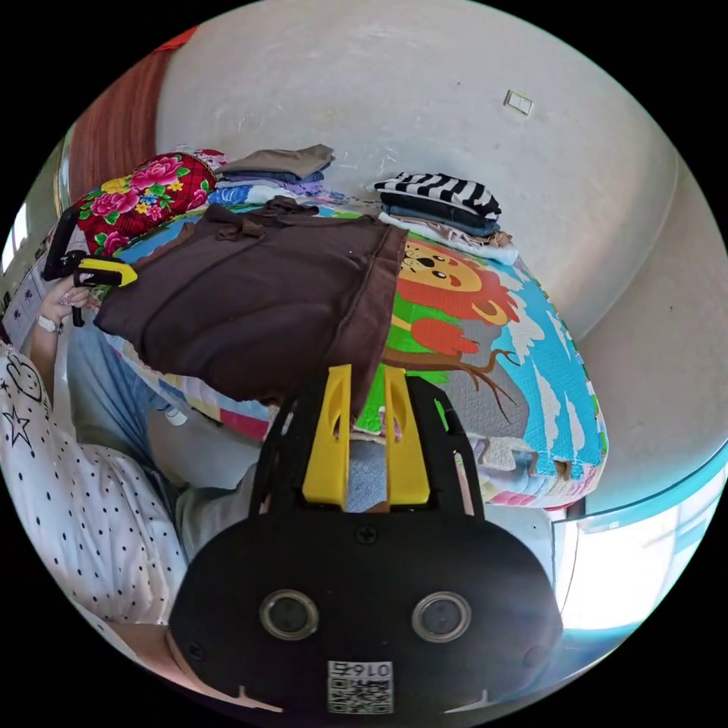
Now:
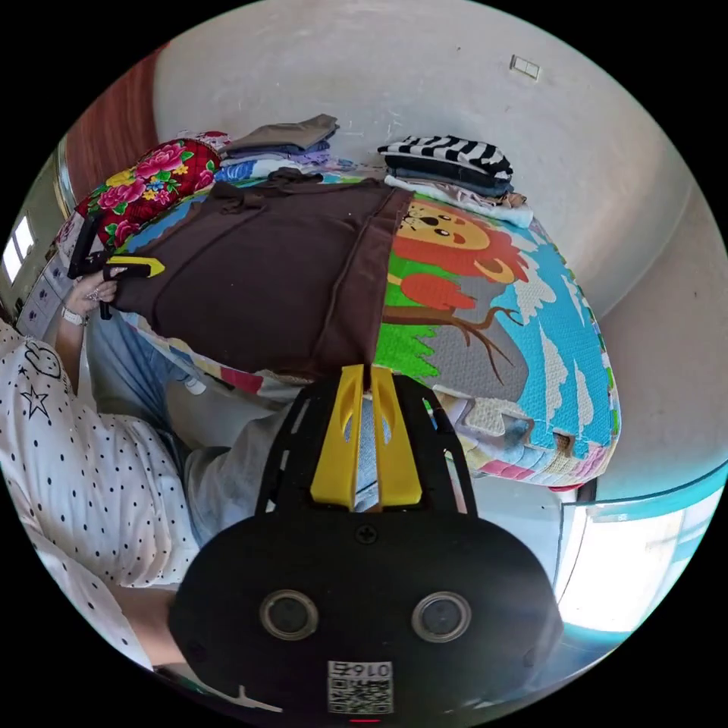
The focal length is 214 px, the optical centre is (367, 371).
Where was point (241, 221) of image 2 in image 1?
[239, 250]
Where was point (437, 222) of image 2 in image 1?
[433, 263]
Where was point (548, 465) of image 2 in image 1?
[549, 490]
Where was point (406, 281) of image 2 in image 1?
[416, 326]
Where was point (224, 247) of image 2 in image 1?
[223, 276]
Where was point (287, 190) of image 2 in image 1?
[285, 221]
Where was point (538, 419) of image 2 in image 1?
[540, 451]
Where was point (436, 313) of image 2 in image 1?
[446, 359]
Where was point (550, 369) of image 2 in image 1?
[546, 404]
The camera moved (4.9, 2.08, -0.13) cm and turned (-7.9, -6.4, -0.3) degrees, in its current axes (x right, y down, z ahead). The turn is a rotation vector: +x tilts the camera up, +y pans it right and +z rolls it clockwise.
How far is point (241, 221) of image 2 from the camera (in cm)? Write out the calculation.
In image 1: (239, 250)
Lens distortion: too large to triangulate
Estimated depth ≈ 36.1 cm
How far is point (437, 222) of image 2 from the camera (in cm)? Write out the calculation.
In image 1: (433, 263)
Lens distortion: too large to triangulate
Estimated depth ≈ 41.1 cm
